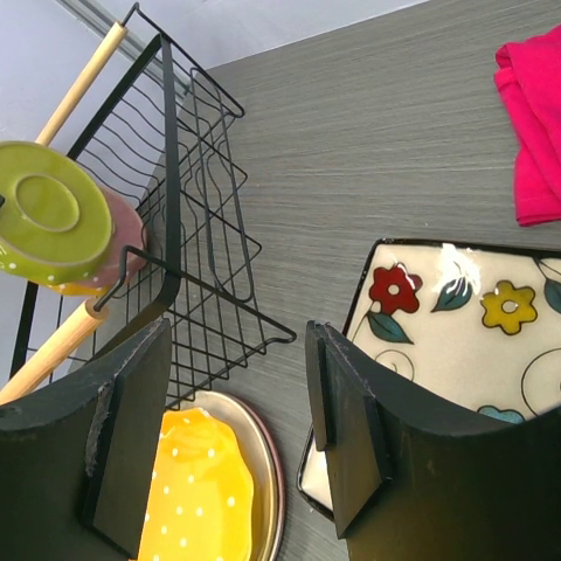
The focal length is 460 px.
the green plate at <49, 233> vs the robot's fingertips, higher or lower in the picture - Higher
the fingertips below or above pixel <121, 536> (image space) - Above
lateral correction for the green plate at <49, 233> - Left
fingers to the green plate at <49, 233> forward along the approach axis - 11 in
